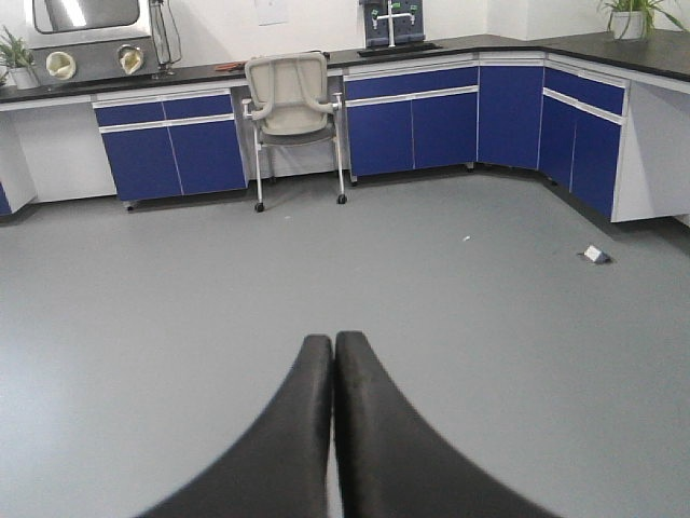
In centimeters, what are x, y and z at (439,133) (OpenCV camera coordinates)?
(63.0, -59.8, 311.1)

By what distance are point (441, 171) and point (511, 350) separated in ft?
6.16

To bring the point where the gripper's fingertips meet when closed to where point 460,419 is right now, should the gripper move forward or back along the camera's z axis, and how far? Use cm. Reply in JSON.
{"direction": "forward", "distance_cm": 121.6}

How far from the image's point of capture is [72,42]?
2964 millimetres

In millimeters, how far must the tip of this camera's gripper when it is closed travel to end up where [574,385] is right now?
1470

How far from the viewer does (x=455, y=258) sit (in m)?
2.16

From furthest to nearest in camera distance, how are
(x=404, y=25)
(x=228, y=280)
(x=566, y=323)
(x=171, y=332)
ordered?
(x=404, y=25), (x=228, y=280), (x=171, y=332), (x=566, y=323)

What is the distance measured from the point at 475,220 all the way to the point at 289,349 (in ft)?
4.06

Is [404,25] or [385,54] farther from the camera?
[404,25]

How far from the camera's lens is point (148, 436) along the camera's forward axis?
1.49 m

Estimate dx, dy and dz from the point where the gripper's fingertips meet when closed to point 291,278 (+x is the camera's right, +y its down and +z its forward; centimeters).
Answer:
(-16.4, 14.7, 205.0)

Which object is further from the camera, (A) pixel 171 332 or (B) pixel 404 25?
(B) pixel 404 25

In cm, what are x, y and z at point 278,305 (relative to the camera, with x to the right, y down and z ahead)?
(-19.6, 26.1, 197.1)

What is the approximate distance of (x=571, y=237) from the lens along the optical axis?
7.332 feet

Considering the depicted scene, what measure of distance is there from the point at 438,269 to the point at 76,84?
234.6 cm

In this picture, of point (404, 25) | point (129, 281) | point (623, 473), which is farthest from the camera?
point (404, 25)

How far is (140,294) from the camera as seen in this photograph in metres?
2.25

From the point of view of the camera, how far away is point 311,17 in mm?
3472

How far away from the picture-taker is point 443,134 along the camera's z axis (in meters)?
3.11

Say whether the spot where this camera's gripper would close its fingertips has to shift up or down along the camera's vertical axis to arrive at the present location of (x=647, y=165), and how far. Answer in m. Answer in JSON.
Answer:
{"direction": "up", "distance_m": 0.314}

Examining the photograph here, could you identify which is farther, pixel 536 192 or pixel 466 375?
pixel 536 192

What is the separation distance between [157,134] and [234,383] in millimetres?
1936

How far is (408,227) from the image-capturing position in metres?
2.54

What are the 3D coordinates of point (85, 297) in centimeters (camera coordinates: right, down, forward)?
(-105.5, 26.5, 229.8)

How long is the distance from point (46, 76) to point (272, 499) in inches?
138.27

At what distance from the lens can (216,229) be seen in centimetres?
276.6

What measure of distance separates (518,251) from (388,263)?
0.53 metres
